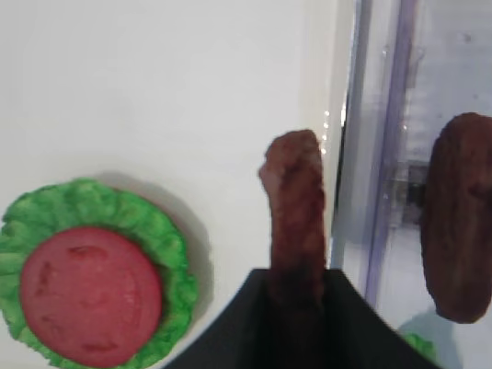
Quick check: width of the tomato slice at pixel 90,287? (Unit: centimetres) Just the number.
7.9

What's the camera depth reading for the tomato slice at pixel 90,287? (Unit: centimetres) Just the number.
25.1

